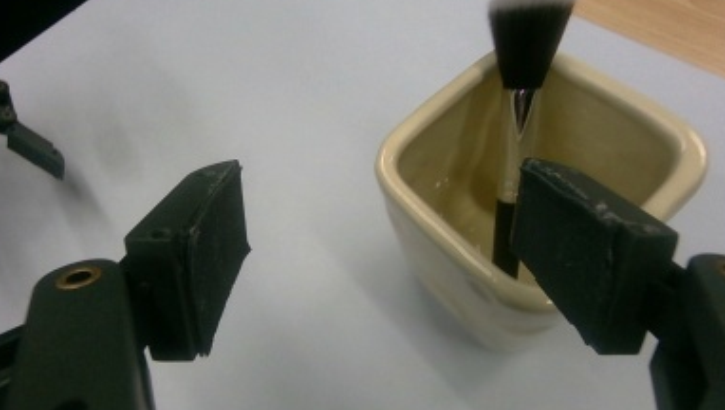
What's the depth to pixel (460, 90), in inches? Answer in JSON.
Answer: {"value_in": 5.9}
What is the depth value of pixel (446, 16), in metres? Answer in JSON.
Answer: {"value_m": 0.314}
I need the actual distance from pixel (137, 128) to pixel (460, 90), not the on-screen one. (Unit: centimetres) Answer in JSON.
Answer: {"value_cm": 28.8}
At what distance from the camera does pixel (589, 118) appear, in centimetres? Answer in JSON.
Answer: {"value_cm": 15.0}
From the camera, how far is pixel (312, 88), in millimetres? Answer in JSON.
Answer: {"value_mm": 312}
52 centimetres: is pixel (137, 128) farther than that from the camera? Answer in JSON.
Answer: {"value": false}
